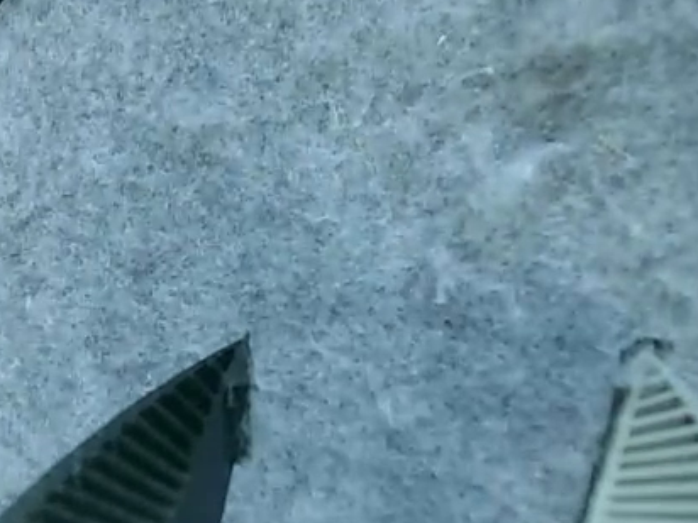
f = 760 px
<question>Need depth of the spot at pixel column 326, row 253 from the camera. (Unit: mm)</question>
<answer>The depth of the spot at pixel column 326, row 253 is 146 mm.</answer>
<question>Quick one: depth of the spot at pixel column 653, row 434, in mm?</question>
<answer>The spot at pixel column 653, row 434 appears at a camera distance of 105 mm.</answer>
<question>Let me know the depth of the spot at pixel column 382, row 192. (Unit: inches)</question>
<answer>In camera coordinates, the spot at pixel column 382, row 192 has a depth of 5.7 in.</answer>
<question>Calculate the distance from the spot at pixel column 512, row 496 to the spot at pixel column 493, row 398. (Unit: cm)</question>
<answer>The direct distance between the spot at pixel column 512, row 496 and the spot at pixel column 493, row 398 works out to 1.6 cm.</answer>
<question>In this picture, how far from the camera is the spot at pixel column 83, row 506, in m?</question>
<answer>The range from the camera to the spot at pixel column 83, row 506 is 0.090 m.</answer>
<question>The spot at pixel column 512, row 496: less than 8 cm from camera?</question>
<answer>no</answer>
